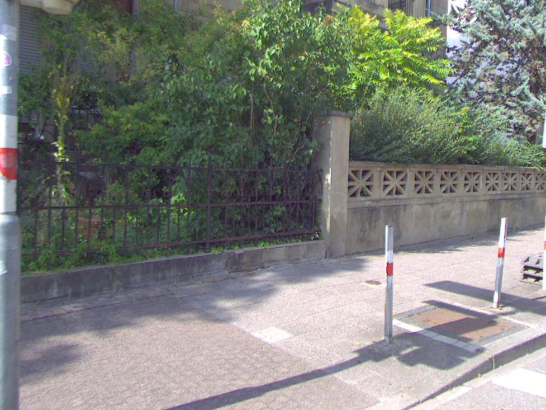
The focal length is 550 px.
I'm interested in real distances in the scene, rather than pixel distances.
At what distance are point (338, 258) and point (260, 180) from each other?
154cm

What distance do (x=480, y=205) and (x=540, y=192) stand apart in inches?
126

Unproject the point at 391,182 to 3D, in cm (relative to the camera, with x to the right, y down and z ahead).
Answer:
(197, -36, 909)

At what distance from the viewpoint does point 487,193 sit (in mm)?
11367

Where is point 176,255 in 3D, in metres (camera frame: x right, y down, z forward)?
(-1.05, 0.53, 6.20)

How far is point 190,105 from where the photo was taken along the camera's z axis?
678 centimetres

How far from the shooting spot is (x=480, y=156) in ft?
37.2

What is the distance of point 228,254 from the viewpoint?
22.0 ft

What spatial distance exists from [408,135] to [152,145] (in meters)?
4.10

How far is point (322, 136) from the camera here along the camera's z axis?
777 centimetres

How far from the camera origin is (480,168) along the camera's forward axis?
11.2 m

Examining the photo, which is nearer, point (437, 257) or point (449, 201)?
point (437, 257)

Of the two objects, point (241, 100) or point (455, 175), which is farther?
point (455, 175)

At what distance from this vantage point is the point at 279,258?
286 inches

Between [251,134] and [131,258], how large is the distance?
7.36 ft

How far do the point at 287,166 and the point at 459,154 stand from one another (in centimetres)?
419

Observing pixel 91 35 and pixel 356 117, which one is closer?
pixel 91 35

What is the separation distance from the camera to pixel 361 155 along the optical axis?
8.78 metres

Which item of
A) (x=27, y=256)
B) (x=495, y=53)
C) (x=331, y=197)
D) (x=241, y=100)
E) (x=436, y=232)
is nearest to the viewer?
(x=27, y=256)

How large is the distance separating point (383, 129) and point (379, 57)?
8.08 feet

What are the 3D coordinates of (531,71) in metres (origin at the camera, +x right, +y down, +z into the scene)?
(6.39, -3.15, 13.29)

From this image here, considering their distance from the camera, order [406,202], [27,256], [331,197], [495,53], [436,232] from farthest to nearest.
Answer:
[495,53]
[436,232]
[406,202]
[331,197]
[27,256]

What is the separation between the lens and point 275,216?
7.61 m
